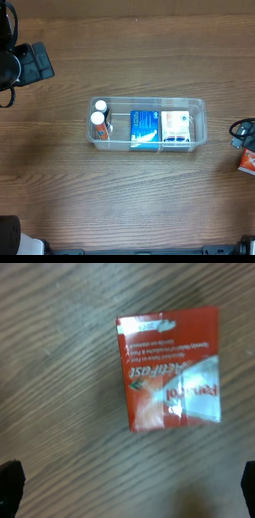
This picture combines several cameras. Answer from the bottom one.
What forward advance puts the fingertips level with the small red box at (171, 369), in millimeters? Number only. 83
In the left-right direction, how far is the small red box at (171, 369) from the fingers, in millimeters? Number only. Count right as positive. 29
